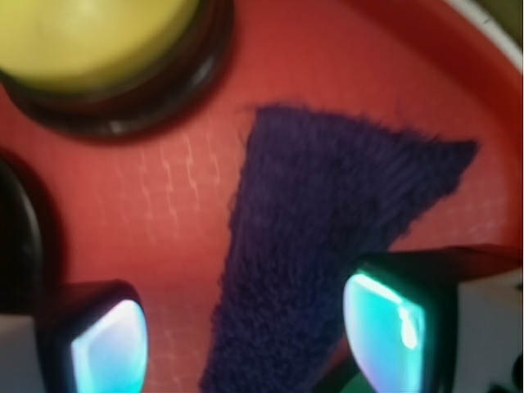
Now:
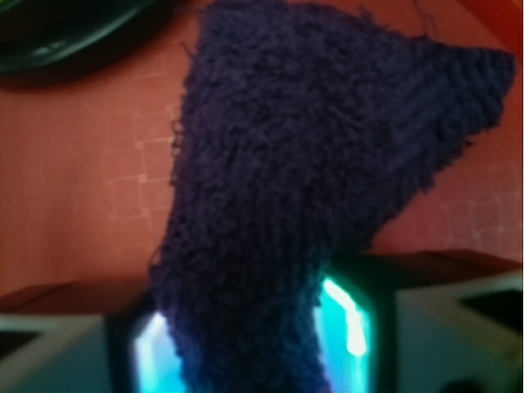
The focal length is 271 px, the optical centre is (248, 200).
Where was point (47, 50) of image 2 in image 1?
[118, 125]
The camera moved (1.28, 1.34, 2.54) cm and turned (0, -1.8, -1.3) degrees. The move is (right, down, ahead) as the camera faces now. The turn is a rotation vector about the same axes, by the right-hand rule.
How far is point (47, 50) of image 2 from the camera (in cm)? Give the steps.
Same point in image 1: (118, 125)
Lens distortion: too large to triangulate
Depth ≈ 6.6 cm
